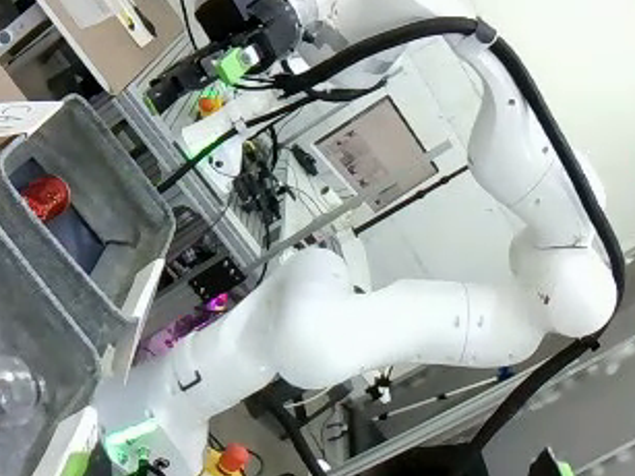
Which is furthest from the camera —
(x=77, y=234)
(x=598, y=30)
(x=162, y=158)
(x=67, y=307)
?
(x=598, y=30)

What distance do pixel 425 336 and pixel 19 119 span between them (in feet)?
1.78

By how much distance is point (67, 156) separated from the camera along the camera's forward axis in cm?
94.7

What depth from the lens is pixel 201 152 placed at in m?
1.92

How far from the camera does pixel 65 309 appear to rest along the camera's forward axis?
71.8 cm

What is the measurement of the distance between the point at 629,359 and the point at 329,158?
175.8 centimetres

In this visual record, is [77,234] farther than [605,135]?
No

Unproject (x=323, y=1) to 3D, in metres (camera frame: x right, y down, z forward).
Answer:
(0.009, -0.264, 0.809)

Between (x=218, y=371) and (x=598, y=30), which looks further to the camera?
(x=598, y=30)

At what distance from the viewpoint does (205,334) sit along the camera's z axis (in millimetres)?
971

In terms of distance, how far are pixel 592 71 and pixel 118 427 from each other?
10.141ft

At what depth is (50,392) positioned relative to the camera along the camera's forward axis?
66.9 centimetres

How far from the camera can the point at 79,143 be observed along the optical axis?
94.0 cm

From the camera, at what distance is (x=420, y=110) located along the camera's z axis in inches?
132.53

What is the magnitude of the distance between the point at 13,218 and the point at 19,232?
0.61 inches

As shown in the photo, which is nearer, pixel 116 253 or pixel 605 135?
pixel 116 253

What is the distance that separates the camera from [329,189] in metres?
2.86

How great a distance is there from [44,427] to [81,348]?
0.08 m

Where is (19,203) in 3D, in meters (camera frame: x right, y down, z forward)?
(-0.283, -0.035, 0.677)

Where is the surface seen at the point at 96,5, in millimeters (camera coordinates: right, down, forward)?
(-589, -640, 1914)

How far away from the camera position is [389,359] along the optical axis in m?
0.91

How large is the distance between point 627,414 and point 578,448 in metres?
0.27

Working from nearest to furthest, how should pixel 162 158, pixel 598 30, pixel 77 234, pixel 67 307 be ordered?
pixel 67 307 → pixel 77 234 → pixel 162 158 → pixel 598 30
